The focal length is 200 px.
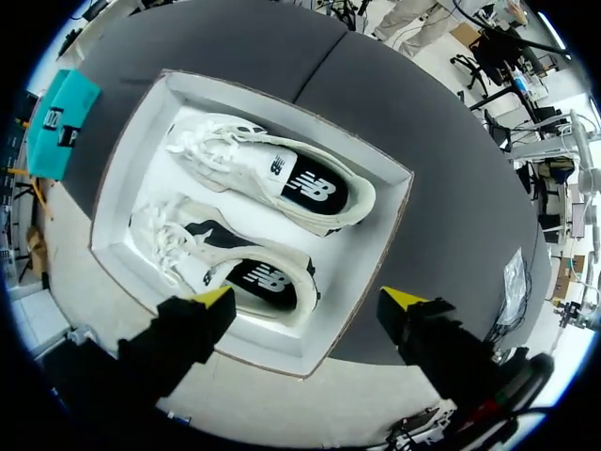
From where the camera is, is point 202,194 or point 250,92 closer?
point 250,92

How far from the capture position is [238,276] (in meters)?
0.243

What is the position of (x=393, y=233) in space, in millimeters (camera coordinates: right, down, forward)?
(100, 14, 205)

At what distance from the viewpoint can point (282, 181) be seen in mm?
199

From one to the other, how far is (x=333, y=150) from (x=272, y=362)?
0.916 ft

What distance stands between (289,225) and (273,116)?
154 millimetres

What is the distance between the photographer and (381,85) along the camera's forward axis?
0.310 m

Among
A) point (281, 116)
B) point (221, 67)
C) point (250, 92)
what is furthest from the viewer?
point (221, 67)

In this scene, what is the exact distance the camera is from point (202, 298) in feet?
0.261

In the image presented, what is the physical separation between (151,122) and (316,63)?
0.314 meters

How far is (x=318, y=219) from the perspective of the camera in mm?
211

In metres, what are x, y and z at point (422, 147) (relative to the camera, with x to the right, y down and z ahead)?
(0.233, -0.147, 0.323)

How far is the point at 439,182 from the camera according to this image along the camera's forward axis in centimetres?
33.0

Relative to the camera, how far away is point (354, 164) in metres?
0.240

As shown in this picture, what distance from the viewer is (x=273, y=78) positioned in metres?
0.284

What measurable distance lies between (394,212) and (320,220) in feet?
0.287

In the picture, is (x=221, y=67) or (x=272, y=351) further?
(x=221, y=67)

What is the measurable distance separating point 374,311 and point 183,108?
503 millimetres

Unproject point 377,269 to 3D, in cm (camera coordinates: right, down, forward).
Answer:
(8.0, 5.3, 20.4)

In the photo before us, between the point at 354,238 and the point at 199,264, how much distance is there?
0.209 m

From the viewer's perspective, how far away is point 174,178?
266mm

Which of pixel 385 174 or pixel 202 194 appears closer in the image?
pixel 385 174

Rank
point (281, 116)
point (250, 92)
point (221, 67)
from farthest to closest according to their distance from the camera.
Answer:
point (221, 67), point (281, 116), point (250, 92)
